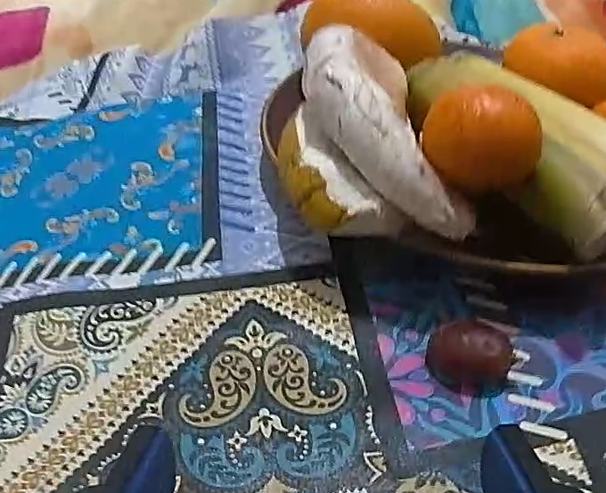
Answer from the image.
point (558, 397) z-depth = 0.152 metres.
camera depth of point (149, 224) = 0.212 metres.
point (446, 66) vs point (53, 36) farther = Point (53, 36).
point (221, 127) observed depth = 0.259 metres.
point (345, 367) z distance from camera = 0.162 metres.
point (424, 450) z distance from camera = 0.141 metres.
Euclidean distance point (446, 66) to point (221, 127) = 0.110 metres.
